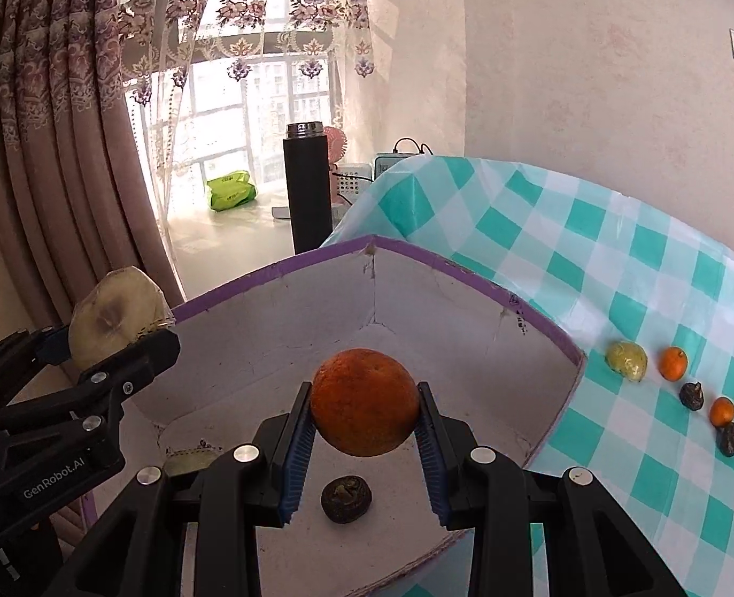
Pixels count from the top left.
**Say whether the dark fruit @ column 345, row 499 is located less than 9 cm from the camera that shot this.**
Nope

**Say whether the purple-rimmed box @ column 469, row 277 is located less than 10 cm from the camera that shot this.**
Nope

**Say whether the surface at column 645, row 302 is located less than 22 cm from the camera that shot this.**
Nope

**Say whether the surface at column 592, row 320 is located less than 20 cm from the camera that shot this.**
Nope

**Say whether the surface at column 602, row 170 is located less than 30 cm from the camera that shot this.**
Nope

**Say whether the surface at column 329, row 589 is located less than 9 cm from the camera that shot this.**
Nope

